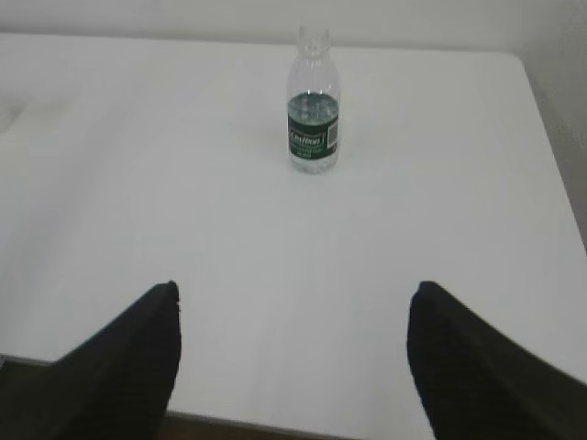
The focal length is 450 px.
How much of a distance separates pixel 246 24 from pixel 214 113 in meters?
0.232

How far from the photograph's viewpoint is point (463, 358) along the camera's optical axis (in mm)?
87

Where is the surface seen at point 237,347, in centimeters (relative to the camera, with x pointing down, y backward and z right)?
(12.7, -39.9, -5.2)

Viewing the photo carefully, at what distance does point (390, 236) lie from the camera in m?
0.476

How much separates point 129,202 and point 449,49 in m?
0.560

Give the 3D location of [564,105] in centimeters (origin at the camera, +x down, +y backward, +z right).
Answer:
(-17.1, -79.6, 47.1)

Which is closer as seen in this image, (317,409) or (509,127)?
(317,409)

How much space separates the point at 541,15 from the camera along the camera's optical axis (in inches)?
26.92

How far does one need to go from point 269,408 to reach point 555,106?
2.391 feet

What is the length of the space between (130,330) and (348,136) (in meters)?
0.521

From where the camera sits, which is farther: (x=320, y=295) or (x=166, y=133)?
(x=166, y=133)

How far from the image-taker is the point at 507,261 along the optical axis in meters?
0.450

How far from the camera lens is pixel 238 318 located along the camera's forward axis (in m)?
0.418

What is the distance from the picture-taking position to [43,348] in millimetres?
402

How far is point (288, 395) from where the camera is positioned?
37.1cm

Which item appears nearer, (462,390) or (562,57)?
(462,390)

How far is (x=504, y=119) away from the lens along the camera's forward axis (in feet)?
1.961

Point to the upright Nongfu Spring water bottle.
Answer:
[313, 105]
